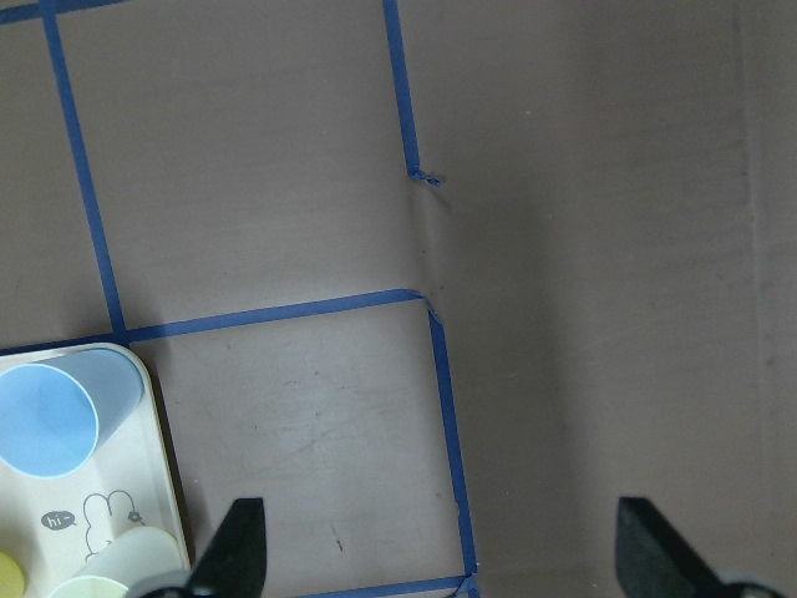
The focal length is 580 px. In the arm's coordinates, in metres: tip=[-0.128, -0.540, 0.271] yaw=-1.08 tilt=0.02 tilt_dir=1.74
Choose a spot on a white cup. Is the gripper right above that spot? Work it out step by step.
White cup: pixel (142, 553)
Where the gripper would land: (426, 337)
Offset right in the picture ≈ -0.215 m
Offset up in the picture ≈ -0.153 m
Picture right, in the arm's axes = (cos(yaw), sin(yaw)) = (cos(-1.08), sin(-1.08)) = (0.471, -0.882)
Picture up, in the arm's axes = (-sin(yaw), cos(yaw)) = (0.882, 0.471)
Move = offset right × picture right + offset up × picture up = -0.215 × (0.471, -0.882) + (-0.153) × (0.882, 0.471) = (-0.236, 0.118) m
Target = tip + move = (-0.128, -0.540) + (-0.236, 0.118) = (-0.364, -0.422) m
Length of the move = √((-0.236)² + 0.118²) = 0.264 m
Lined up (within 0.02 m)? 0.264 ≥ 0.02, so no
